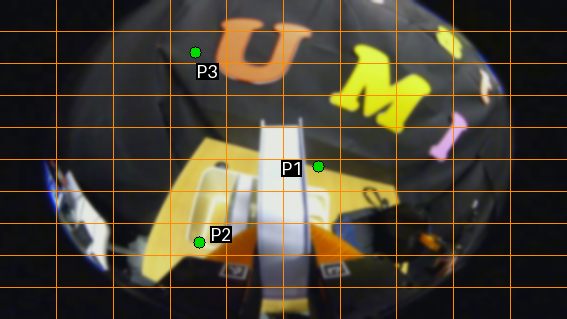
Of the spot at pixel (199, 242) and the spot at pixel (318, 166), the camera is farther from the spot at pixel (318, 166).
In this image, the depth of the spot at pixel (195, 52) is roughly thirty-four centimetres.
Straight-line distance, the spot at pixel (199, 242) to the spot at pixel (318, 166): sixty-one centimetres.
